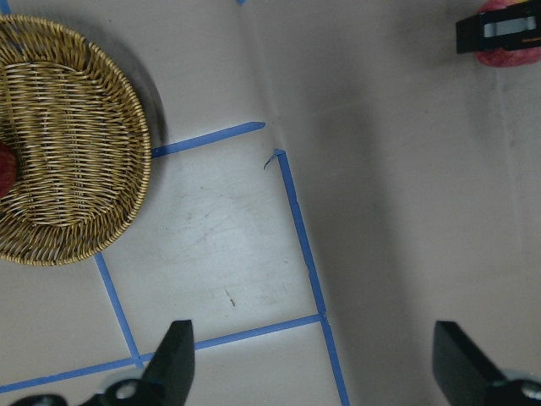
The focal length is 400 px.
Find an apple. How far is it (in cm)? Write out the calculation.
Position in the image: (8, 162)
Edge pixels: (8, 147), (8, 192)
Apparent size = 192 - 147 = 45 px
Real size ~ 4.6 cm
Depth = focal length * real size / apparent size = 400 * 4.6 / 45 = 40.9 cm
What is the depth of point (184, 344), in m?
0.128
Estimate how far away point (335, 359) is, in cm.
48.5
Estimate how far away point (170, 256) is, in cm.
45.6
